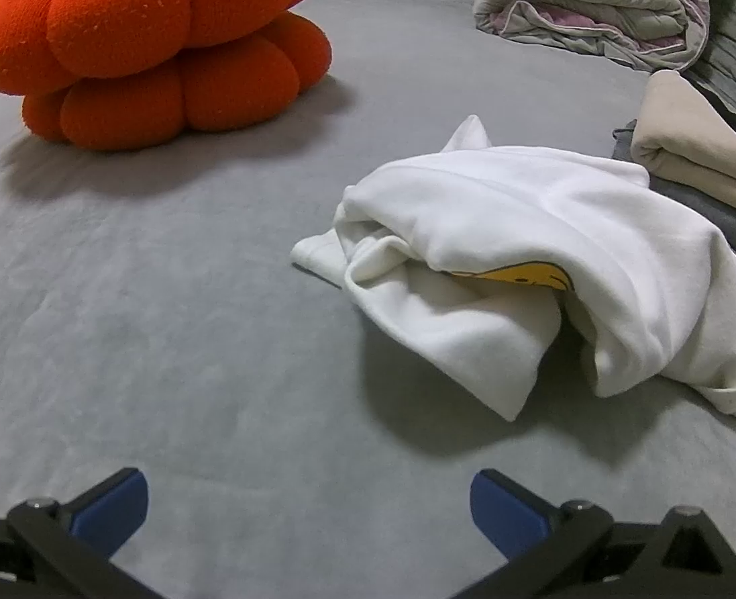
[request] How far does the camera sit from the grey bed located at (x=190, y=311)? [millimetres]
[reply] 286 mm
[request] how far away is the crumpled white garment located at (x=567, y=257) from the camera in this shot
[millimetres]
[reply] 190 mm
[request] Report the depth value at the surface at (x=284, y=488). [millimetres]
[reply] 207 mm
[request] how far away is the grey bed located at (x=190, y=311) from the orange pumpkin cushion located at (x=158, y=21)
[millimetres]
[reply] 243 mm
[request] please estimate depth for the surface at (x=90, y=532)
[millimetres]
[reply] 91 mm
[request] What depth would a depth sensor at the camera report for the orange pumpkin cushion located at (x=158, y=21)? [millimetres]
[reply] 330 mm
[request] Give me the direct distance from the crumpled white garment located at (x=567, y=257) to the surface at (x=557, y=525). [millimetres]
[reply] 123 mm
[request] checking depth order, the surface at (x=270, y=7) or the surface at (x=580, y=354) nearer the camera?
[reply] The surface at (x=580, y=354)
